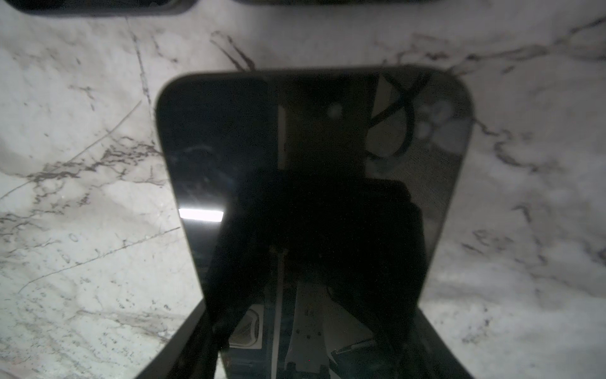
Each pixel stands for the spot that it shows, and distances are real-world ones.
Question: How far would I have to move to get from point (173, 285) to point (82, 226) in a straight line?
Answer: 0.058 metres

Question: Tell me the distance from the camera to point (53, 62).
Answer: 0.080 metres

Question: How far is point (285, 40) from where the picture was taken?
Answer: 0.063 metres

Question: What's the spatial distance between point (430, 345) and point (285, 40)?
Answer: 0.091 metres

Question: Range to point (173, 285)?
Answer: 0.124 metres

